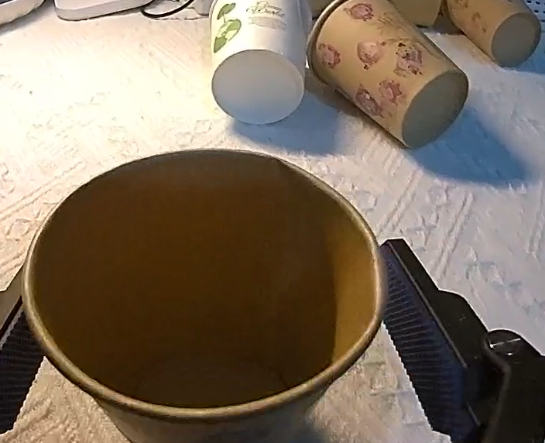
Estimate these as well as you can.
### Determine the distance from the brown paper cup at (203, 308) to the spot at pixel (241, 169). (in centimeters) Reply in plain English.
The real-world distance between the brown paper cup at (203, 308) and the spot at pixel (241, 169) is approximately 4.5 cm.

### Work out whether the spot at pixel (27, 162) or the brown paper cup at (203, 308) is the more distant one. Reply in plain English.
Of the two, the spot at pixel (27, 162) and the brown paper cup at (203, 308), the farther is the spot at pixel (27, 162).

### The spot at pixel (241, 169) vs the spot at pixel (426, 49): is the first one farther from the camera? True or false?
false

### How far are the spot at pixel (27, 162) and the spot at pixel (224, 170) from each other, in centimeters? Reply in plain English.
In the real scene, the spot at pixel (27, 162) and the spot at pixel (224, 170) are separated by 17.4 cm, point to point.

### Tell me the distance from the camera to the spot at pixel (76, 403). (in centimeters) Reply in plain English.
The spot at pixel (76, 403) has a depth from the camera of 14.7 cm.

